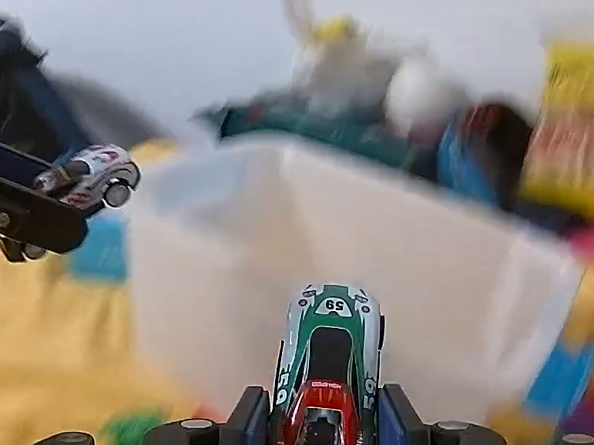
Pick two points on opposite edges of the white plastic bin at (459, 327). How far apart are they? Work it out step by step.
Physical size ≈ 28.4 cm
Edges: (129, 270), (577, 285)
Size in pixels = sqrt((577 - 129)^2 + (285 - 270)^2) = 448 px
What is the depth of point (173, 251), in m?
0.33
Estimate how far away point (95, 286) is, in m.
0.47
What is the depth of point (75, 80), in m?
1.10
